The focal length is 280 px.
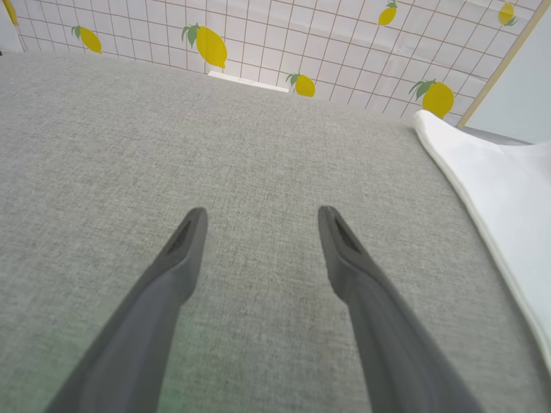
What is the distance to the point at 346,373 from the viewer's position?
0.323 feet

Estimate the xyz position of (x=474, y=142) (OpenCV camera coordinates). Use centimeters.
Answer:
(16.5, -5.3, 24.3)

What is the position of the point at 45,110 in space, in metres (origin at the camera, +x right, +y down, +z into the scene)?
(-0.152, -0.063, 0.169)

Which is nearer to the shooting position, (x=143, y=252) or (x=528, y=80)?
(x=143, y=252)

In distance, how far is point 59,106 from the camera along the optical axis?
0.17 m

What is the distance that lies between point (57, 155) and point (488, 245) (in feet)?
0.77

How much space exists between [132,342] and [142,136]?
0.460 feet

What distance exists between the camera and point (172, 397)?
0.08m

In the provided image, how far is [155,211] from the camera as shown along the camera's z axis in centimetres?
13.0

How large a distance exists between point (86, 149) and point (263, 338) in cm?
13.9

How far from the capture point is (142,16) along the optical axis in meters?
0.62

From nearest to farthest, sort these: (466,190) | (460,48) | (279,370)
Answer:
1. (279,370)
2. (466,190)
3. (460,48)

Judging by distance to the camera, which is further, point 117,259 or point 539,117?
point 539,117

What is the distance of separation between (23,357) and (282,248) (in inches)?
3.90

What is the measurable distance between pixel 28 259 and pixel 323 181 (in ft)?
0.48

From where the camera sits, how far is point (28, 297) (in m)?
0.09

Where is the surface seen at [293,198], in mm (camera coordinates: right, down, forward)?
(9, -4, 154)

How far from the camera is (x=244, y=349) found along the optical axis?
0.315 ft

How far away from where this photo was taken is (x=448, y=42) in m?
0.61

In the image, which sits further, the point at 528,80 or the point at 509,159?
the point at 528,80

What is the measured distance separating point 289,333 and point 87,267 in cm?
8.1

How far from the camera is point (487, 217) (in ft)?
0.55

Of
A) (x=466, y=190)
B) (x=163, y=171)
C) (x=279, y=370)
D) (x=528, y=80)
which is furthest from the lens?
(x=528, y=80)
